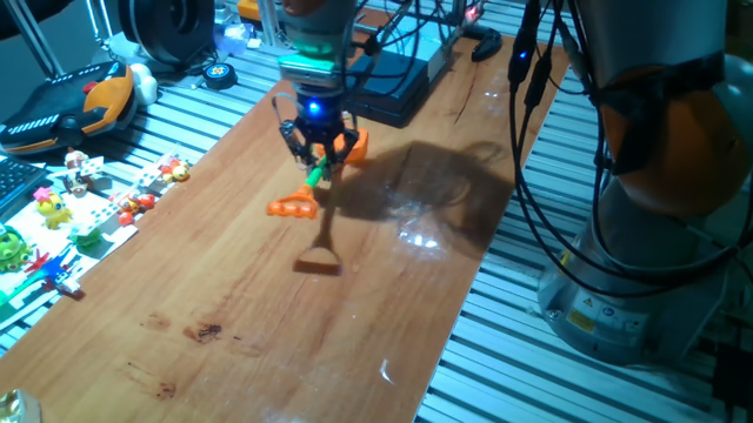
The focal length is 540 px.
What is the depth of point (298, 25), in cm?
76.3
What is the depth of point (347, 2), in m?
0.74
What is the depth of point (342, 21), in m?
0.76
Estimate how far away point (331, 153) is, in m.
0.92
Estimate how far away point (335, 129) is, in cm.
89.4
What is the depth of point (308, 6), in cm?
73.3
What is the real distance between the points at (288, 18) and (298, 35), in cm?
2.7
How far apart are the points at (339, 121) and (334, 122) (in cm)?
0.8
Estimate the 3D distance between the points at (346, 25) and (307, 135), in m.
0.20
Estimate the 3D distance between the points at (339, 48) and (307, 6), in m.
0.08
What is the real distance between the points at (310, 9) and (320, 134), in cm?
22.2
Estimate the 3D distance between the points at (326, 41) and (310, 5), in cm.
5.7
